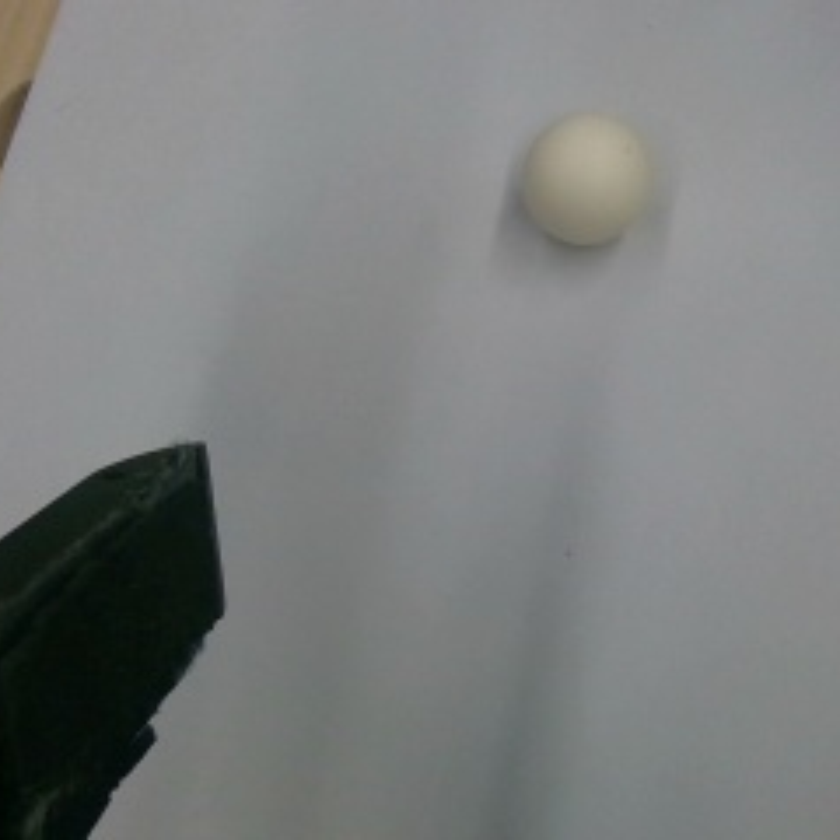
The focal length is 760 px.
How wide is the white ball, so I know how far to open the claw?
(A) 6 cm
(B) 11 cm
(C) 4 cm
C
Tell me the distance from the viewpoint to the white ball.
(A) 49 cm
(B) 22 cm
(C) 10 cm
B
